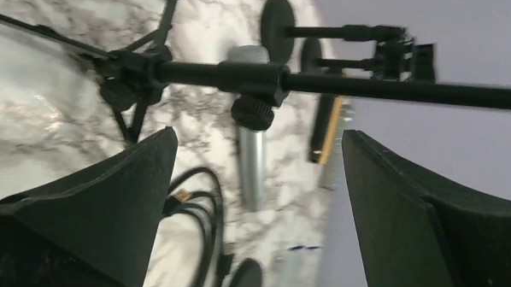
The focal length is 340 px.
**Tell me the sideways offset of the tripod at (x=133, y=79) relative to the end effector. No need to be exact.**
left: 8 cm

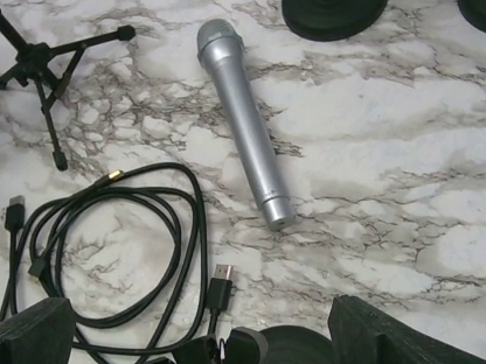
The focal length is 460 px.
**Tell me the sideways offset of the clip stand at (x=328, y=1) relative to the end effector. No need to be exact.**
right: 12 cm

